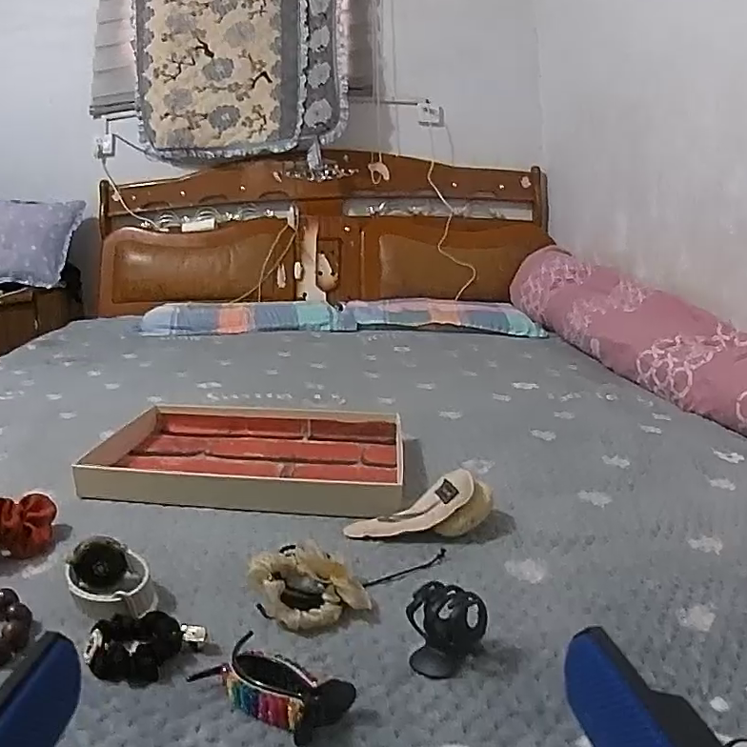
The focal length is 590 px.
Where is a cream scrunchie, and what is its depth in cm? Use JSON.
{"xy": [309, 583], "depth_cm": 39.6}
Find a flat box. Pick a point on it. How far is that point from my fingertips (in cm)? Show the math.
Where the fingertips would meet: at (324, 621), depth ≈ 12.9 cm
Flat box: at (223, 493), depth ≈ 54.0 cm
Ahead = object depth - fingertip depth = 54.0 - 12.9 = 41.1 cm
Right of the fingertips ≈ -9.0 cm
Down from the fingertips ≈ -0.5 cm
Distance = √(ahead² + right² + down²) = √(41.1² + (-9.0)² + (-0.5)²) = 42.1 cm
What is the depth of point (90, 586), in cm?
41.2
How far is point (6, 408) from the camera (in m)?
0.91
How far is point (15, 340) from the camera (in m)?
1.92
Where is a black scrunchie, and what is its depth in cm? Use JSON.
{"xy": [137, 645], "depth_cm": 33.9}
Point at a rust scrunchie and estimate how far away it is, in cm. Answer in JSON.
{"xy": [9, 528], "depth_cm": 43.4}
